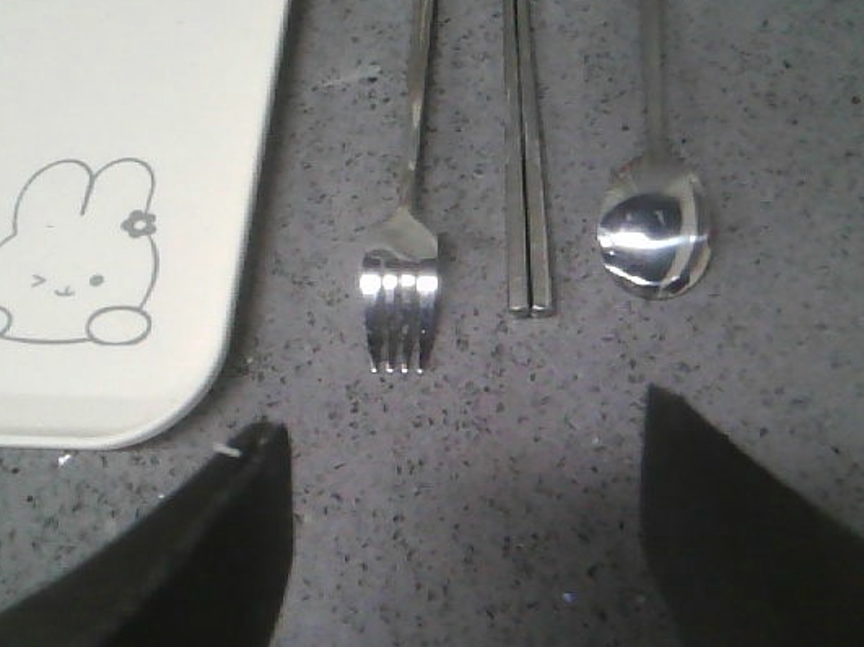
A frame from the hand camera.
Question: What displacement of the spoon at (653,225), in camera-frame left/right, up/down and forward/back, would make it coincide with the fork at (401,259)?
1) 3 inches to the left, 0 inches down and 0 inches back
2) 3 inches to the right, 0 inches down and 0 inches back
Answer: 1) 3 inches to the left, 0 inches down and 0 inches back

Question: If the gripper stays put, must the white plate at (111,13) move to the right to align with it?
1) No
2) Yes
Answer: 2) Yes

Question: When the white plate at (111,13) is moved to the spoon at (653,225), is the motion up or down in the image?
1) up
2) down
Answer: 2) down

